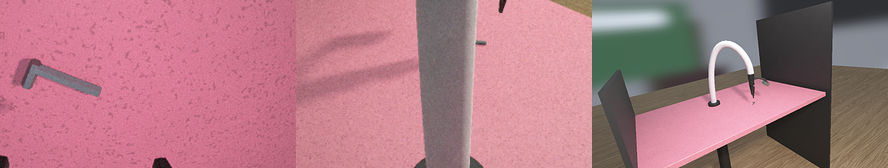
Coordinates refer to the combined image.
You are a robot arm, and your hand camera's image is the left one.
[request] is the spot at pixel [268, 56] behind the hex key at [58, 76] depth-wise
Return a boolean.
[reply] True
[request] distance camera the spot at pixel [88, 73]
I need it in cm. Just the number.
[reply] 14.7
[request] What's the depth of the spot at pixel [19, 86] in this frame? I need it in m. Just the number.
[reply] 0.143
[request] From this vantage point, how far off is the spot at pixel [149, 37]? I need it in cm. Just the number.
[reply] 14.2
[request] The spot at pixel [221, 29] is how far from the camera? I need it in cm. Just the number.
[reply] 14.8
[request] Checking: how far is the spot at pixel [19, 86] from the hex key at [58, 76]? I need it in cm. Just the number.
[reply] 2.8
